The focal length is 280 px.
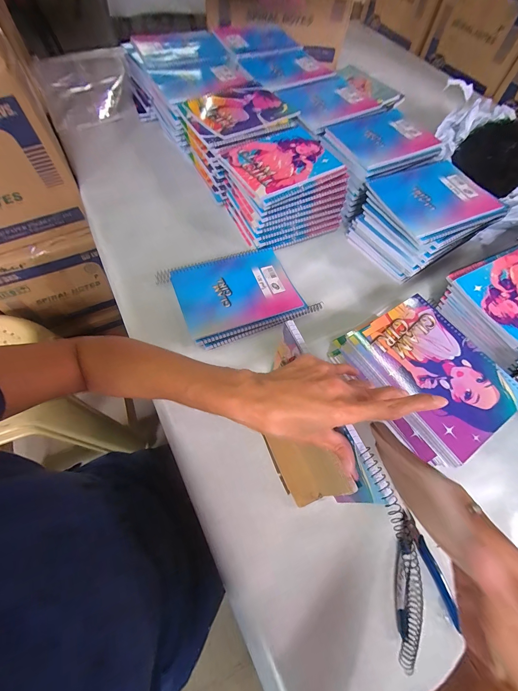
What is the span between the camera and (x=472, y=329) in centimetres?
47.6

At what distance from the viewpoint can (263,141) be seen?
22.31 inches

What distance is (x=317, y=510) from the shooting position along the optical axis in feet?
1.213

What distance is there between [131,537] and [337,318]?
43.5 centimetres

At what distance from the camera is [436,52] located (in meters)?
1.085

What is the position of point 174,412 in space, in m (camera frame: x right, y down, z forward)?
(-0.123, 0.097, 0.411)

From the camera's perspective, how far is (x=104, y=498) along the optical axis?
0.308m

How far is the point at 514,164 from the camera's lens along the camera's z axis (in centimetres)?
55.7

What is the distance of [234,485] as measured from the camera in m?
0.376

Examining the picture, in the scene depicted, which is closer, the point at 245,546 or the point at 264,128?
the point at 245,546

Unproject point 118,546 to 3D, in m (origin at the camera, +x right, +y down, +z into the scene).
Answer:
(-0.141, 0.201, 0.284)

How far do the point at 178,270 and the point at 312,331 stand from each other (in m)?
0.262

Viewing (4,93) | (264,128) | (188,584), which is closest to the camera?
(188,584)

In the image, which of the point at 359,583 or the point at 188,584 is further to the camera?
the point at 188,584

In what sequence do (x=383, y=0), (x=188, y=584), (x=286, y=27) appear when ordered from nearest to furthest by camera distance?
(x=188, y=584), (x=286, y=27), (x=383, y=0)

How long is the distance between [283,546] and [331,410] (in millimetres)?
230

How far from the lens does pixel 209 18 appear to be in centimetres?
89.2

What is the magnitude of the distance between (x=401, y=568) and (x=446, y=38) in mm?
1650

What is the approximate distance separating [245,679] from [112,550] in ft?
3.447

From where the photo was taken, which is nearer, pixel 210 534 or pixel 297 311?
pixel 210 534

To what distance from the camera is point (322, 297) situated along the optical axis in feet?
1.754

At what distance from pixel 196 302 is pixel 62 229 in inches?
17.48

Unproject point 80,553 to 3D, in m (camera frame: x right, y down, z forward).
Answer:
(-0.145, 0.170, 0.232)
